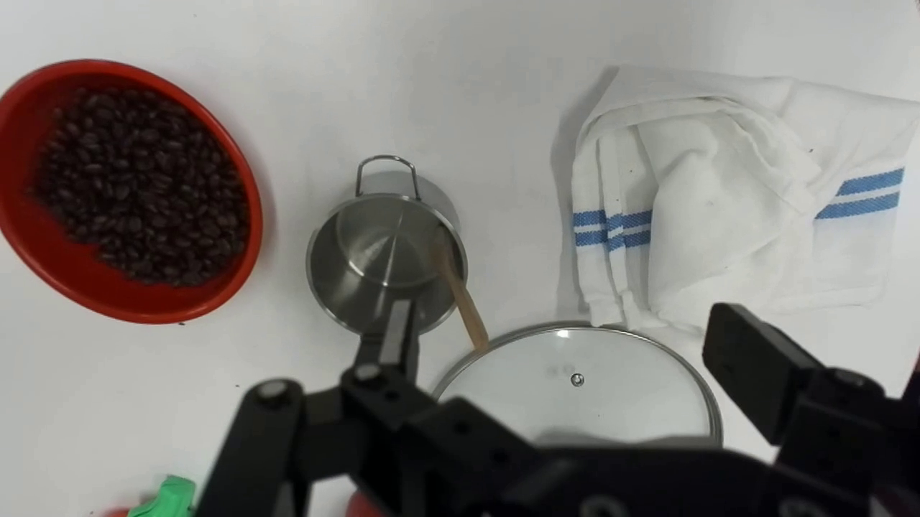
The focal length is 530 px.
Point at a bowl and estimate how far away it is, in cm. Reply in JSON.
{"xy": [90, 282], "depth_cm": 35.0}
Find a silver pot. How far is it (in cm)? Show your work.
Location: (371, 270)
Edges: (346, 327), (437, 188)
Size in the image = sqrt((437 - 346)**2 + (327 - 188)**2) = 166 px
Physical size ~ 10.8 cm
Distance from the camera = focal length * physical size / size in the image = 530 * 10.8 / 166 = 34.5 cm
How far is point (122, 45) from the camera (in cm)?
32.7
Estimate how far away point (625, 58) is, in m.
0.319
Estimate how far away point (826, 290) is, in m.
0.370
